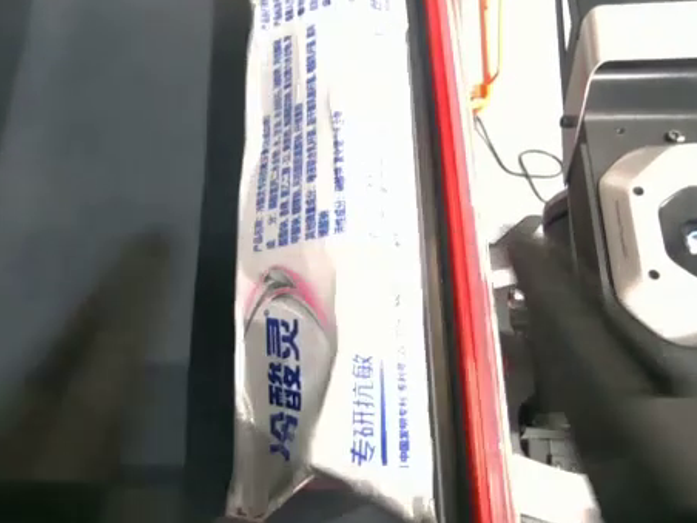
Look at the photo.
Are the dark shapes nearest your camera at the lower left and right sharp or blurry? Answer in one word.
Blurry
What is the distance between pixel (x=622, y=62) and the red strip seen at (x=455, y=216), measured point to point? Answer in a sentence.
The real-world distance between pixel (x=622, y=62) and the red strip seen at (x=455, y=216) is approximately 287 mm.
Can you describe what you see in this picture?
A white toothpaste tube with blue Chinese text lies lengthwise beside a long red strip, with grey and black machinery to the right and dark, blurry gripper parts in the foreground.
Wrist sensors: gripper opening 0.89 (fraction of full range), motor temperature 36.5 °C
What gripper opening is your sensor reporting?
0.89 of full range
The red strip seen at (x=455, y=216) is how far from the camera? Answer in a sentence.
From the lens, the red strip seen at (x=455, y=216) is about 170 mm away.
